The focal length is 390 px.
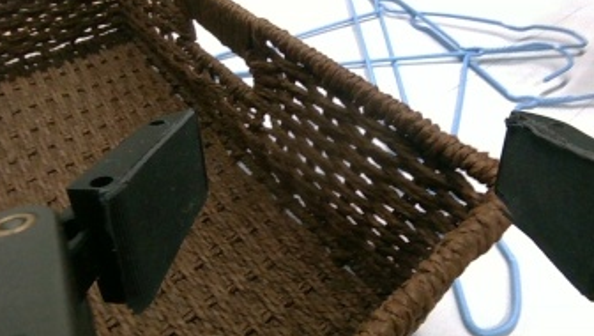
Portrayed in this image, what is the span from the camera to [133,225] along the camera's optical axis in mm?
73

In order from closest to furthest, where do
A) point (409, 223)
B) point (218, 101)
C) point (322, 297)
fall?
point (409, 223), point (322, 297), point (218, 101)

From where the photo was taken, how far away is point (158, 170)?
8.1 cm

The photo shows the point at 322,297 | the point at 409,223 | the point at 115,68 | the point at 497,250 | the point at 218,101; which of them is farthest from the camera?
the point at 115,68

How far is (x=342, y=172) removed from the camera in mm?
185

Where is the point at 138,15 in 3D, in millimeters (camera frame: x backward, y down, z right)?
(-329, -128, -131)

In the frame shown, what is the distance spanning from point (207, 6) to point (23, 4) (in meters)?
0.201

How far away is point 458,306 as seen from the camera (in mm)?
209

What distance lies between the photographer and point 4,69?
1.115ft

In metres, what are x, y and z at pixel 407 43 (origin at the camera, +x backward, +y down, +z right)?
(-0.395, -0.131, 0.117)

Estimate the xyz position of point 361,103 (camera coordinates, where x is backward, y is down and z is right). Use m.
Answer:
(-0.157, -0.027, 0.027)

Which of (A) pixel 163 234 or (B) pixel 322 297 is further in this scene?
(B) pixel 322 297

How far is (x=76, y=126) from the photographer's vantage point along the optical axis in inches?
11.85

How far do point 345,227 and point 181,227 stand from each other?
12.8 centimetres

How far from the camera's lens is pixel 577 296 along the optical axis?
0.211 metres

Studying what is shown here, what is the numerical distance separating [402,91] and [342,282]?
19.4 centimetres

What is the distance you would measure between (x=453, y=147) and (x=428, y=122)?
14 millimetres

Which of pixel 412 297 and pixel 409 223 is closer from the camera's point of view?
pixel 412 297

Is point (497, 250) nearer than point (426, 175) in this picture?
No

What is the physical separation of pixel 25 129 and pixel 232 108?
16.8cm

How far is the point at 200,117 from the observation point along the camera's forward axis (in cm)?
30.9

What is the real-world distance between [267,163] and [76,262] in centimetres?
18.1

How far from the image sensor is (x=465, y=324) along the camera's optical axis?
20.1cm
